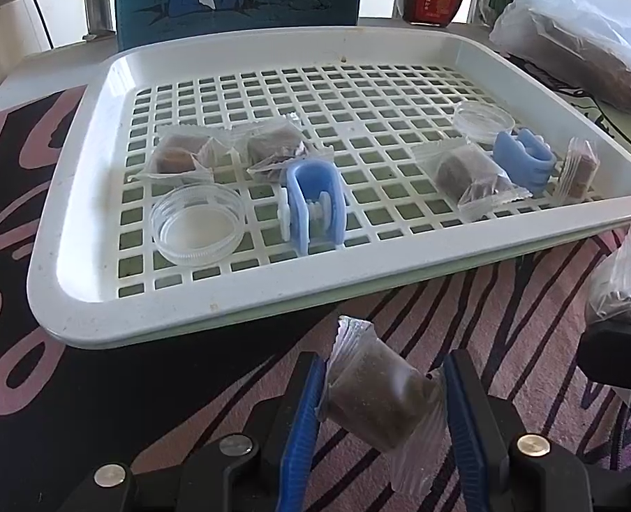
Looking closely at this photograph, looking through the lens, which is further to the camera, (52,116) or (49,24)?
(49,24)

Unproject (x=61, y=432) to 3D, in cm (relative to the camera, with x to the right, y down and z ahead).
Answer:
(-9.3, 6.2, 12.5)

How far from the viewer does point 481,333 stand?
16.2 cm

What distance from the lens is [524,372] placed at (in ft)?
0.489

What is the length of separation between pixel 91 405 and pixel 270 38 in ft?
0.914

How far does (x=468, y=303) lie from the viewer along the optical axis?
17.3 centimetres

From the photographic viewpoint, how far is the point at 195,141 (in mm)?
196

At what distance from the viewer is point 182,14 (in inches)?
14.39

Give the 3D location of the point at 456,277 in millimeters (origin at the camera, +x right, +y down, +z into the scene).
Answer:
(62, 10, 183)

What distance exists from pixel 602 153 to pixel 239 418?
0.254m

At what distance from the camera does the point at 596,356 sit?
92mm

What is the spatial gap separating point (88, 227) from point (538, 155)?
23.1cm

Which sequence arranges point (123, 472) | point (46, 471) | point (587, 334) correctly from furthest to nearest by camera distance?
1. point (46, 471)
2. point (587, 334)
3. point (123, 472)

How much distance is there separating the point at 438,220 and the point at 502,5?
0.461 metres

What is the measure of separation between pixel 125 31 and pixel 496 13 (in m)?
0.468

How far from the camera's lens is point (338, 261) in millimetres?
135

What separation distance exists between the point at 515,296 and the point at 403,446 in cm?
9.8

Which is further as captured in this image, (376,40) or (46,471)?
(376,40)

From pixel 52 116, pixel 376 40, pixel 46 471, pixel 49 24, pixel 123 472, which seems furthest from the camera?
pixel 49 24

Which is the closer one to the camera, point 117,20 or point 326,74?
point 326,74

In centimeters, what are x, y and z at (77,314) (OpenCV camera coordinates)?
(-7.5, 1.8, 11.9)

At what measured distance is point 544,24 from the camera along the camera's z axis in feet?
1.191

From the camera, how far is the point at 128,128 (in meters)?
0.242
